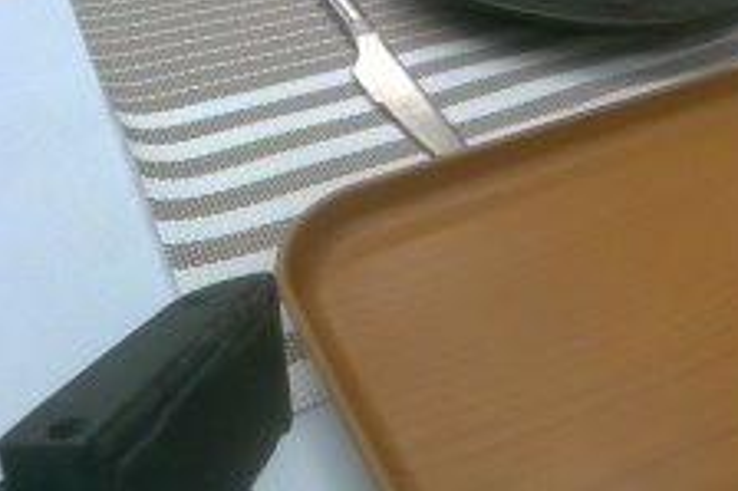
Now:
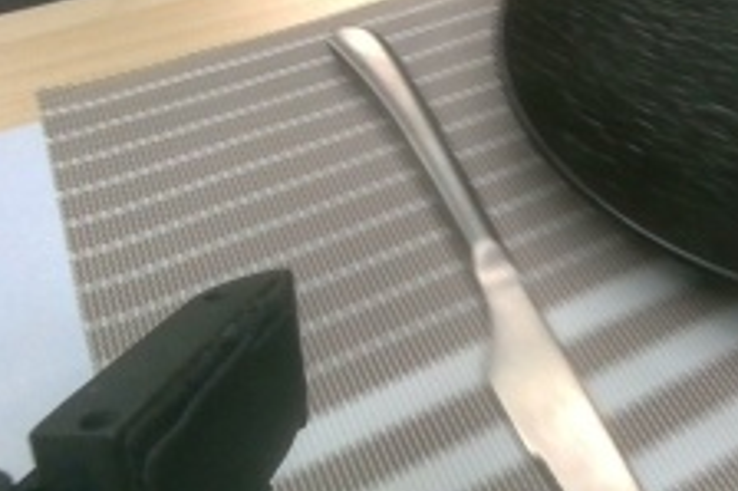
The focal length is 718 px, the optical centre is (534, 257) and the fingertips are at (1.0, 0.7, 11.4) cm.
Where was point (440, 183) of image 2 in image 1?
out of view
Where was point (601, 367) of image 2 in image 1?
[428, 74]
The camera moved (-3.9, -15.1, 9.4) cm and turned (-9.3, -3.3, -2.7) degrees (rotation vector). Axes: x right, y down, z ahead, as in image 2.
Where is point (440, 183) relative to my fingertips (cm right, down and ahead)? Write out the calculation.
In image 1: out of view, so can't triangulate
Depth ~ 21.5 cm
Right of the camera = (x - centre x) * depth / focal length = (440 - 534) * 21.5 / 718 = -2.8 cm
Down from the camera = (y - centre y) * depth / focal length = (183 - 257) * 21.5 / 718 = -2.2 cm
From the fingertips = (right, down, depth) - fingertips = (-2.8, -2.2, 21.5) - (1.0, 0.7, 11.4) = (-3.8, -2.9, 10.1) cm
If I closed now, would that point be between the fingertips? no
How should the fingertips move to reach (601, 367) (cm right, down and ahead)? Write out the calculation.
In image 1: (428, 74)
Lens distortion: small
Corrected for the turn = (428, 74) rotated by (9.3, 3.3, 2.7) degrees = (477, -59)
Parallax in y = -59 - 367 = -426 px
Pixels from centre = -59 - 257 = -316 px
Depth = (focal length * move down - pixels from centre * move ahead) / parallax = (718 * (-15.1) - (-316) * 9.4) / (-426) = (-10841.8 - (-2970.4)) / (-426) = -7871.4 / (-426) = 18.5 cm
Right of the camera = (x - centre x) * depth / focal length = (601 - 534) * 18.5 / 718 = 1.7 cm
Down from the camera = (y - centre y) * depth / focal length = (367 - 257) * 18.5 / 718 = 2.8 cm
From the fingertips = (right, down, depth) - fingertips = (1.7, 2.8, 18.5) - (1.0, 0.7, 11.4) = (0.7, 2.1, 7.1) cm
If I closed now, would that point be between the fingertips? no
